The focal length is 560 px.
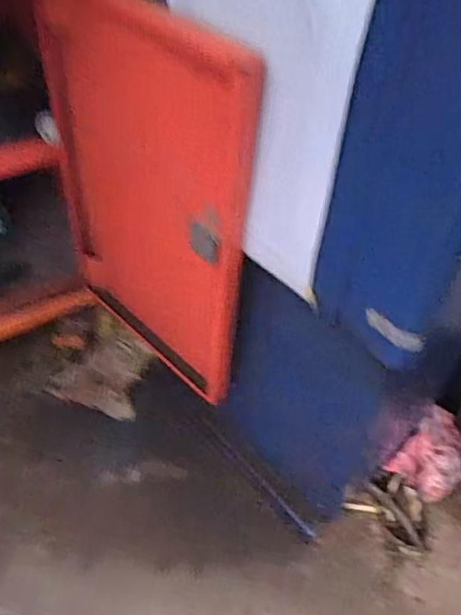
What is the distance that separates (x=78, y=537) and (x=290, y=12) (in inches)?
29.08

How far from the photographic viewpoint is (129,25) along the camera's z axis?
0.514 meters

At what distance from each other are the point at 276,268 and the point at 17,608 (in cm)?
56.2

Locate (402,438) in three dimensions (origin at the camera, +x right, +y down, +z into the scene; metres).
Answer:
(0.271, 0.206, 0.886)

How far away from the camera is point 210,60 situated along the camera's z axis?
1.550ft

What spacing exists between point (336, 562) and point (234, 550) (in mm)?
149

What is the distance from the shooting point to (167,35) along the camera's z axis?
19.12 inches

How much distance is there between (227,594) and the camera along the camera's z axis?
0.783 m

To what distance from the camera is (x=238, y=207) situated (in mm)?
565

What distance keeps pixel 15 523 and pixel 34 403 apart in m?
0.204

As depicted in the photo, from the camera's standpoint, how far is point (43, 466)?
2.937 feet

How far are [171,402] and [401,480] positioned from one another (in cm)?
40.1

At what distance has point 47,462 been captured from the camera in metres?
0.900

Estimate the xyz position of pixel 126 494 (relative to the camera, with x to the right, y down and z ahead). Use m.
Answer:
(-0.161, 0.290, 0.879)

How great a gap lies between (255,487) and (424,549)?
26.6 centimetres

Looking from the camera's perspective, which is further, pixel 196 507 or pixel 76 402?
pixel 76 402

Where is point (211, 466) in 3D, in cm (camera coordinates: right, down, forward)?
(-3.1, 25.6, 91.3)

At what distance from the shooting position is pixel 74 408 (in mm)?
961

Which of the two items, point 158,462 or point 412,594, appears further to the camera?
point 158,462

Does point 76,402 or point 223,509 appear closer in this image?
point 223,509
